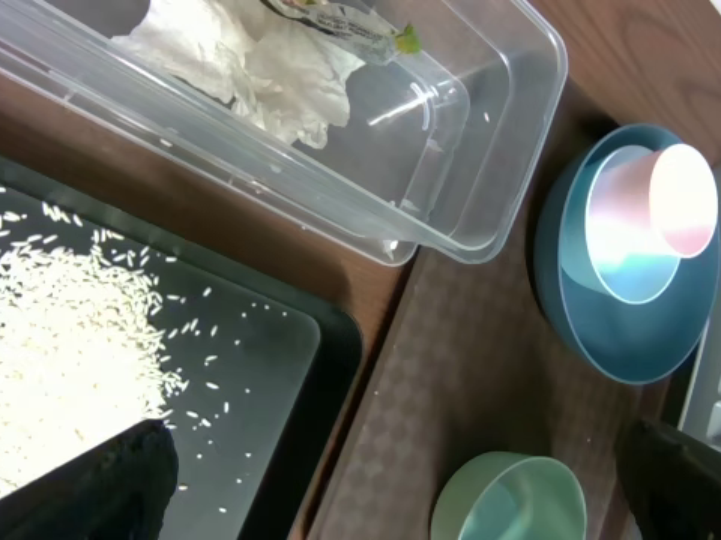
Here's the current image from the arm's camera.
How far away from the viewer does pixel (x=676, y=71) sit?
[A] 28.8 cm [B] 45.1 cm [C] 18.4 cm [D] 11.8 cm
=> B
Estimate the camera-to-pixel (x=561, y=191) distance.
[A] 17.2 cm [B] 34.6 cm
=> B
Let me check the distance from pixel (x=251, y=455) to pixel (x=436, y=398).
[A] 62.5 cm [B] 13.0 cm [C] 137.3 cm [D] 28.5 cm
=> B
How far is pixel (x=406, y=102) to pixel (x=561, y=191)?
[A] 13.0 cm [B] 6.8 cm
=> A
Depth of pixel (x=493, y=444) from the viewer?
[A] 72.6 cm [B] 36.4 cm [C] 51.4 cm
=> B
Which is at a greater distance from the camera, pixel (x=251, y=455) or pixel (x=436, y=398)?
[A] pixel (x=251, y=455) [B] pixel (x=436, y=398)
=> B
